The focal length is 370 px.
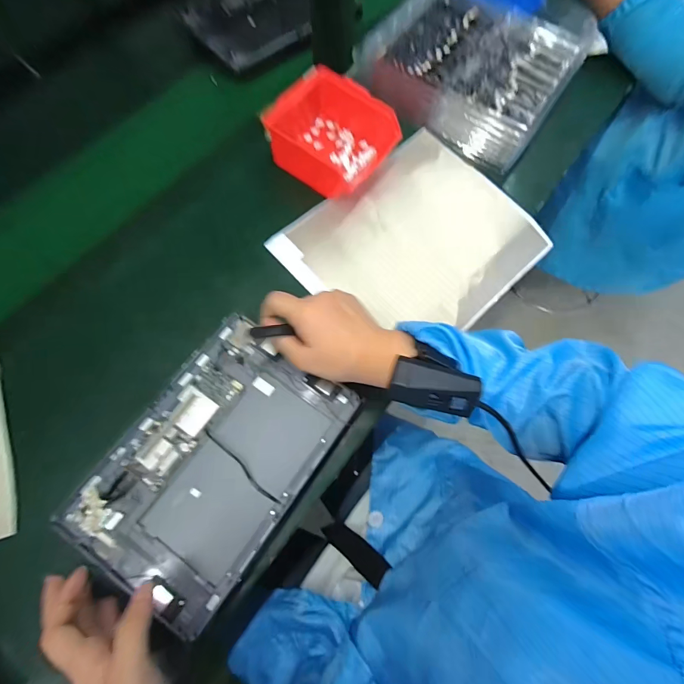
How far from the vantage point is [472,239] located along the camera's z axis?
48.0cm

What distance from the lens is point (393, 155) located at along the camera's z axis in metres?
0.506

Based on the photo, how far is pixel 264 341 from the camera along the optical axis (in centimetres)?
39.7

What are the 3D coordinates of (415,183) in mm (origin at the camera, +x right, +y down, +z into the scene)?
(99, -212, 501)

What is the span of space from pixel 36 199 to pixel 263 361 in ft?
1.415

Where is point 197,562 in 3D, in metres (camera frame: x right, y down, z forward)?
(-0.129, 0.197, 0.332)

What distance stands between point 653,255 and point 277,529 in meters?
0.964

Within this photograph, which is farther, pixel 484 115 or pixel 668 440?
pixel 484 115

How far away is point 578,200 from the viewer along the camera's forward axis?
80.2 cm

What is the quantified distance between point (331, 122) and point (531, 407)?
46.0cm

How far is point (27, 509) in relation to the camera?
36.2 centimetres

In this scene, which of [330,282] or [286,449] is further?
[330,282]

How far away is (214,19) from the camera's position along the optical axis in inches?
22.68

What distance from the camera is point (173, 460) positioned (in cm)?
35.4

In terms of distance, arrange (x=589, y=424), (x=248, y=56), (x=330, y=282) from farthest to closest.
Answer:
(x=248, y=56) → (x=330, y=282) → (x=589, y=424)

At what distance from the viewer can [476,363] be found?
30.8 cm

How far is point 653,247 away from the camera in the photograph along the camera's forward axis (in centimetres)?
80.4

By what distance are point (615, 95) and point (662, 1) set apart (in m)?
0.113

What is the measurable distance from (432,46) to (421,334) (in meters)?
0.443

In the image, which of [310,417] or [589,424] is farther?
[310,417]

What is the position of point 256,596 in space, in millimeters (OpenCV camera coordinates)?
(-129, 387, 564)

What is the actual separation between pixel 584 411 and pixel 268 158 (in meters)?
0.469

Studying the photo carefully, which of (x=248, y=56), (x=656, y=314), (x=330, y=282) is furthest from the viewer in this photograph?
(x=656, y=314)
